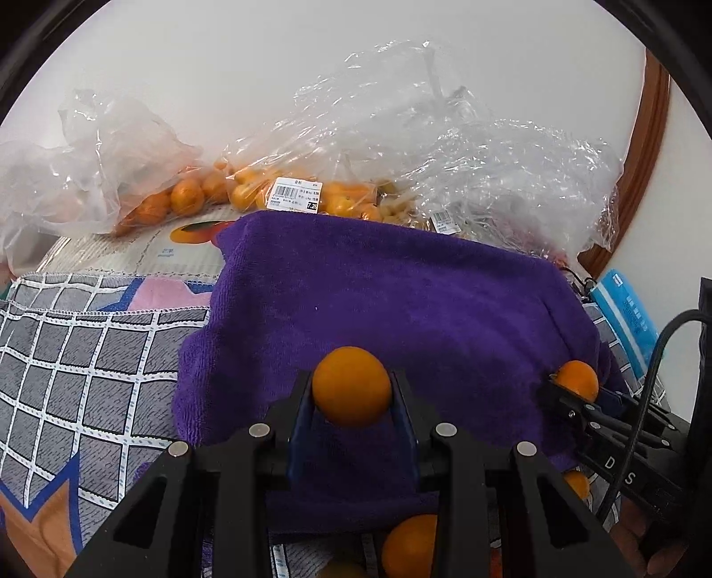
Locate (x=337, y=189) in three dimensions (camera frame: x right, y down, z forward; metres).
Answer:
(-0.013, -0.116, 0.248)

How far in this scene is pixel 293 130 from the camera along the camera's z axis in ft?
0.758

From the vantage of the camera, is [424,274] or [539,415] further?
[424,274]

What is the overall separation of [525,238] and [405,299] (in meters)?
0.192

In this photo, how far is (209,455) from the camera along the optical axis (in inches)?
2.62

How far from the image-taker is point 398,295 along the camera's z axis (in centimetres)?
21.0

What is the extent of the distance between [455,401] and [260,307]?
5.22 inches

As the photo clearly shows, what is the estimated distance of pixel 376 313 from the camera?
192mm

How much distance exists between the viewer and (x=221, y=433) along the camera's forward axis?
3.67 inches

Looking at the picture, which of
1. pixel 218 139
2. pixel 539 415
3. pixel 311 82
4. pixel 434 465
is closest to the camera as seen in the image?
pixel 434 465

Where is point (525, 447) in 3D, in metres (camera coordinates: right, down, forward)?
(0.052, 0.041, 0.062)

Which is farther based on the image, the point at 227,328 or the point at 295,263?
the point at 295,263

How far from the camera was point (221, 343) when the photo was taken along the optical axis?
0.385 feet

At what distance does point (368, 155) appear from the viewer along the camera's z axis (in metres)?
0.256

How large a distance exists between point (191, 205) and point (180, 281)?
11.2cm

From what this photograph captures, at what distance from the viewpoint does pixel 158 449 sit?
9.5 centimetres

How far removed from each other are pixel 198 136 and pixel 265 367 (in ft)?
1.074

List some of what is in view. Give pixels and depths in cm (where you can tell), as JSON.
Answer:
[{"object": "purple towel", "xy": [392, 303], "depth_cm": 20.3}, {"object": "grey checked tablecloth", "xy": [76, 356]}]
